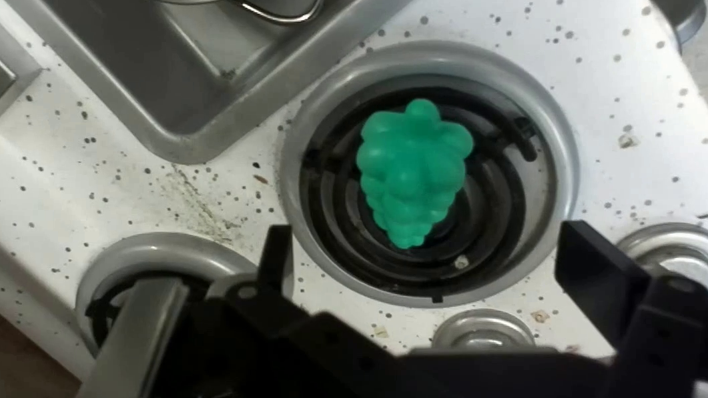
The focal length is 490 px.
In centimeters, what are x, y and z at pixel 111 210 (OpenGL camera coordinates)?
(-13.2, -0.6, -26.2)

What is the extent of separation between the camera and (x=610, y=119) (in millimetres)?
200

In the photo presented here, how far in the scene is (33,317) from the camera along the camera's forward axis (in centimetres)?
30.8

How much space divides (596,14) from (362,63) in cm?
8.9

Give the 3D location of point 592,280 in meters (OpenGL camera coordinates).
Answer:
(0.068, -0.023, -0.142)

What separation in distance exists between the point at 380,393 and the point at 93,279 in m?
0.252

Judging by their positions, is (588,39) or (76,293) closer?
(588,39)

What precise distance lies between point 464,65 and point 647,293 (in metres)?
0.105

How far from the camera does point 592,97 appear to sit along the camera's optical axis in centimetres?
19.7

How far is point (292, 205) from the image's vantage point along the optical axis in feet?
0.754

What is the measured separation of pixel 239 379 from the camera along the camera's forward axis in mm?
115

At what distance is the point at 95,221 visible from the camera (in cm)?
26.7

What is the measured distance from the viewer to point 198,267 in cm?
25.6

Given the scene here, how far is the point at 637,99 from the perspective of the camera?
0.195 m

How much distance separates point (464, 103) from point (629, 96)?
0.066 m

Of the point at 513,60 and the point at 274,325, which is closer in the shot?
the point at 274,325

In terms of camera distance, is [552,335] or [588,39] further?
[552,335]

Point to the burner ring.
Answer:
[565, 176]
